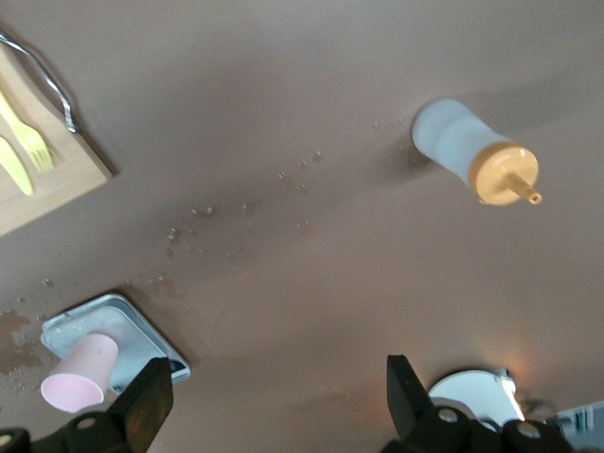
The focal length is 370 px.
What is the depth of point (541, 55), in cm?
40.9
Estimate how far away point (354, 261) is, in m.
0.54
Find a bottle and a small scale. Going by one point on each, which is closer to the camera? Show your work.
Bottle: at (495, 165), depth ≈ 30.8 cm
Small scale: at (109, 315), depth ≈ 52.2 cm
Compare the depths: 30.8 < 52.2
Closer: bottle
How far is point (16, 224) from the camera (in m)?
0.46
